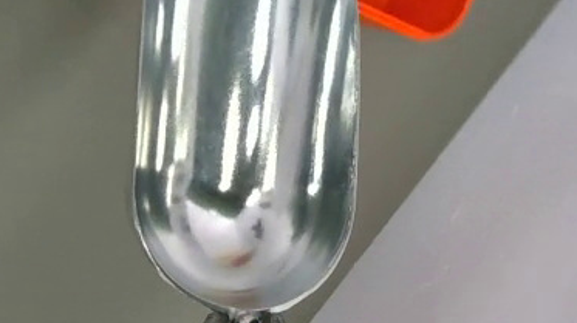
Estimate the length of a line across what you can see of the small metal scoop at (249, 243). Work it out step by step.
Actual size ~ 4.5 cm
Edge pixels: (142, 238), (343, 248)
Apparent size = sqrt((343 - 142)**2 + (248 - 238)**2) = 201 px
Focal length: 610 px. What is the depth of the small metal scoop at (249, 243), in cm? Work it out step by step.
Distance = focal length * actual size / apparent size = 610 * 4.5 / 201 = 13.7 cm
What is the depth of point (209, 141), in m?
0.126
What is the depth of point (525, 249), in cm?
39.2
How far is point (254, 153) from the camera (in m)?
0.128
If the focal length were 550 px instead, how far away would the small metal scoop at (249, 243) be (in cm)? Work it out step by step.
Distance = focal length * actual size / apparent size = 550 * 4.5 / 201 = 12.3 cm
